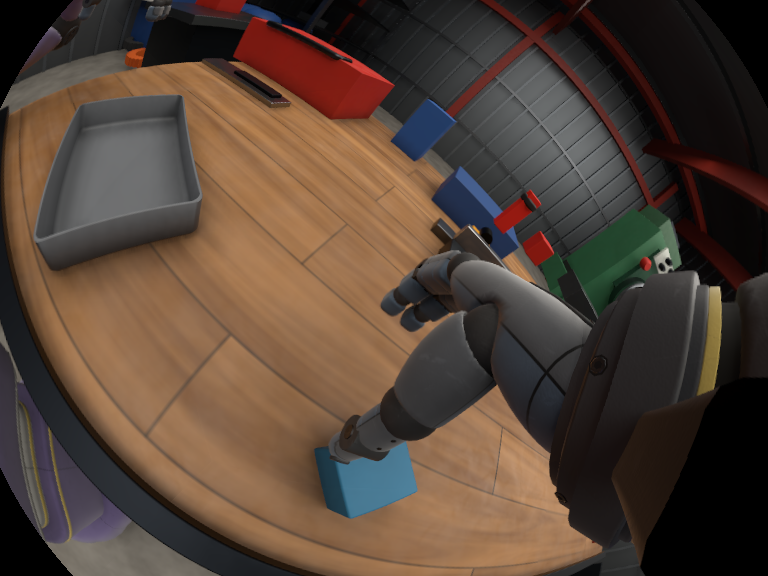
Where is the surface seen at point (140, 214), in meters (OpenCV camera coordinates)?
(-0.171, -0.052, 0.116)

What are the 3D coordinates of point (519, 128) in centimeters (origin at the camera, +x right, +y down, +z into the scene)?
(278.4, -327.8, 402.0)

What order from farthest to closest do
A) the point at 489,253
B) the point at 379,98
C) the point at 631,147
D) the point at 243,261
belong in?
the point at 631,147, the point at 379,98, the point at 489,253, the point at 243,261

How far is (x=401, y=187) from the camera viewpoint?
18.91 inches

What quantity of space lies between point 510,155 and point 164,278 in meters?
5.85

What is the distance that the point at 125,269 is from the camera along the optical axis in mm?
123

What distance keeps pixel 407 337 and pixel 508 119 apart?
18.692ft

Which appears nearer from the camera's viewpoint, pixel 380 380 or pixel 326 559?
pixel 326 559

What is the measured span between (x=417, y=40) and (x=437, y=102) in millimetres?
1566

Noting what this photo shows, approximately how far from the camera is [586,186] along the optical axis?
401.8cm

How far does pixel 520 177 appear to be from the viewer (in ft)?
15.17

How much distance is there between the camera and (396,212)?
16.10 inches

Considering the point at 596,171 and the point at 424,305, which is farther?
the point at 596,171

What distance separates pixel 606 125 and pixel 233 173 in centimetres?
622.6

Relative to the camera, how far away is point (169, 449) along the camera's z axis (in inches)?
3.72

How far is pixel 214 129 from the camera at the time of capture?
24.8cm

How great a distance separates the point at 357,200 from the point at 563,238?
20.703 ft

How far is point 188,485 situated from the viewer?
0.09 meters

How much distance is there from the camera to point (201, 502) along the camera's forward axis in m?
0.09

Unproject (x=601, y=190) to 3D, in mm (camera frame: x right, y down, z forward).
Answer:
(4794, -2149, 3894)

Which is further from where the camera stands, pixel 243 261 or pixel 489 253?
pixel 489 253

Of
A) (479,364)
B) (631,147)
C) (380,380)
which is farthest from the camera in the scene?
(631,147)

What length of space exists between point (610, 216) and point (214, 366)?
693.3 centimetres
